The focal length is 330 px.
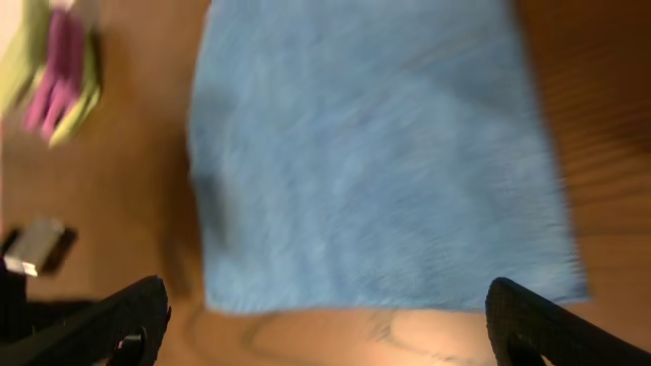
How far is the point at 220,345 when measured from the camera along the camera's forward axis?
1.041 feet

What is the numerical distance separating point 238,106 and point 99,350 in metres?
0.271

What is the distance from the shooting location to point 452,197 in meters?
0.200

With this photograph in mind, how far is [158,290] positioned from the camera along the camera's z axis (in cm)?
9.0

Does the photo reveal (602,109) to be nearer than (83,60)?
Yes

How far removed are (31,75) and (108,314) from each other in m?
0.567

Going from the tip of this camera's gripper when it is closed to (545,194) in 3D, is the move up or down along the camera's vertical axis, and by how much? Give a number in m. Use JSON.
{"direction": "up", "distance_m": 0.028}

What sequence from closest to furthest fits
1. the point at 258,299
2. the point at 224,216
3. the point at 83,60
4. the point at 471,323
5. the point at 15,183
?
the point at 471,323, the point at 258,299, the point at 224,216, the point at 83,60, the point at 15,183

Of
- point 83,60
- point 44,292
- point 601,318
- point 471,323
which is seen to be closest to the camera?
point 601,318

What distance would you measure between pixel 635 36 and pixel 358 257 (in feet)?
0.625

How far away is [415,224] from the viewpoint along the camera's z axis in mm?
212

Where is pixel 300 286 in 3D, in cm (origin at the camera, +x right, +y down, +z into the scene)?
(-1.8, 8.4, 26.3)

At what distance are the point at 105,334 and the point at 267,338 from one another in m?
0.237

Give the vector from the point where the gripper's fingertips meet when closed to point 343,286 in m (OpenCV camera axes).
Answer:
(0.015, 0.042, 0.146)

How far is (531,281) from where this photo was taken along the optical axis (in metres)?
0.174

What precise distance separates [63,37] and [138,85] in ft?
0.580

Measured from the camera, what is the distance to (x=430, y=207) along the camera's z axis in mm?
207

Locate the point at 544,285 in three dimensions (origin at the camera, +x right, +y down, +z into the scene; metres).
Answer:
(0.116, 0.054, 0.171)

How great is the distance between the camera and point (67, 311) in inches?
8.77

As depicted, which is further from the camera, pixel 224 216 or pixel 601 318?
pixel 224 216

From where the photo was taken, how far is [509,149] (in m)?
0.183

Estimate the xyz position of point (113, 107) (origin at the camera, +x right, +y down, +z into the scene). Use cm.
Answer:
(-29.9, -10.6, 46.9)

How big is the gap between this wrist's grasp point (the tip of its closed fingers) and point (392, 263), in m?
0.135

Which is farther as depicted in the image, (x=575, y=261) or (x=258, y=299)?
(x=258, y=299)

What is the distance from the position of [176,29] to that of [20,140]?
0.618 metres

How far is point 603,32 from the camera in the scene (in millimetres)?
161

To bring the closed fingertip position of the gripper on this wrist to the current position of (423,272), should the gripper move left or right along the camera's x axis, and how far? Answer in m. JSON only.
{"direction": "right", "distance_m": 0.064}
